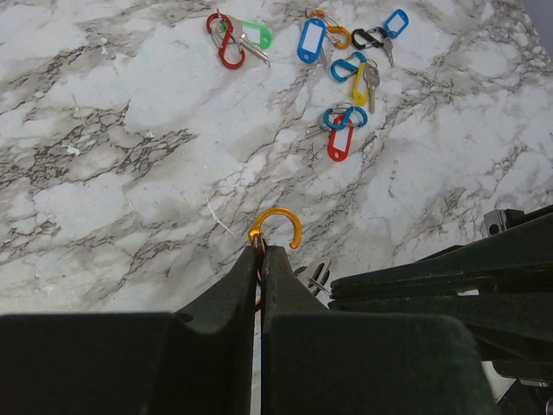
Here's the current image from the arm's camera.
> For a two-finger grasp, how wide is the blue tag @ (314, 30)?
2.2 centimeters
> What's the range from the camera to the green tag @ (257, 34)?
32.0 centimeters
